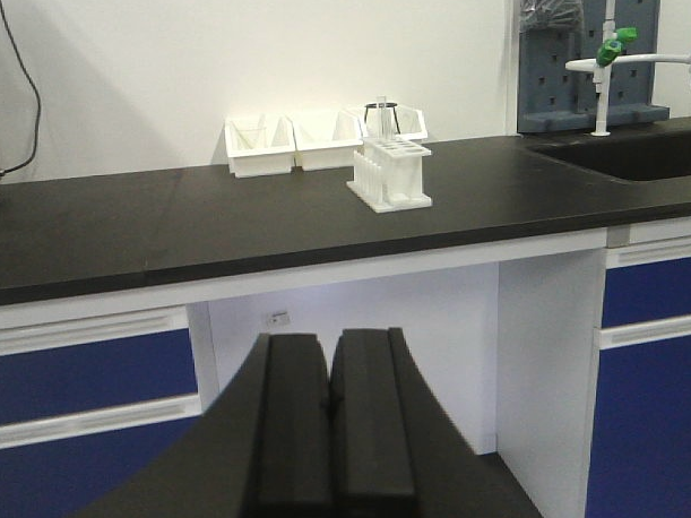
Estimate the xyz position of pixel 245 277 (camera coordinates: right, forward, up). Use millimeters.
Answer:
(-142, 790, -27)

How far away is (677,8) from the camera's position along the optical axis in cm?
155.9

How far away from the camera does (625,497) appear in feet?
3.614

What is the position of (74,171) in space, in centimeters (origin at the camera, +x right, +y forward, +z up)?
(-68.7, 138.8, 22.2)

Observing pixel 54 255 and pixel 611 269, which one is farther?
pixel 611 269

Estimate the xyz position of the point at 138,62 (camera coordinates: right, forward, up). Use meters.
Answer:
(-0.505, 1.331, 0.479)

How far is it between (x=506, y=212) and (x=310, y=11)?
31.35 inches

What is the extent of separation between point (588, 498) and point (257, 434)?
3.875 ft

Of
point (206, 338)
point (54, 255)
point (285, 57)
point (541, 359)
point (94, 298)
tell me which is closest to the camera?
point (94, 298)

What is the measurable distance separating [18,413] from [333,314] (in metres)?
0.634

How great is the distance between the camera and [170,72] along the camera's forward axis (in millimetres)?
1354

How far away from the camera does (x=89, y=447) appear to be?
2.768 feet

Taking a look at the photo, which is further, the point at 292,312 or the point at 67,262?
the point at 292,312

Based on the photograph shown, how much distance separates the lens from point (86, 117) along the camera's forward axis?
4.429 feet

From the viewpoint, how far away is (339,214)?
94.1 centimetres

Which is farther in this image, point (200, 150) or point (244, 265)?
point (200, 150)

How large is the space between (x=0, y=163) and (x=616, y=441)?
1471 mm

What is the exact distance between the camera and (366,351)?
4.17 inches

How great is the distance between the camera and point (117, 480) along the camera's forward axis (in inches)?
33.66

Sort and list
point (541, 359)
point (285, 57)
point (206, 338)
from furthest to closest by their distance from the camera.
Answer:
point (285, 57), point (541, 359), point (206, 338)

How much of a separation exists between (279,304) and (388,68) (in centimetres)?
69.9

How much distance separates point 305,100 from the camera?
1.443 meters

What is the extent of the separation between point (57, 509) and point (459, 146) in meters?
1.161
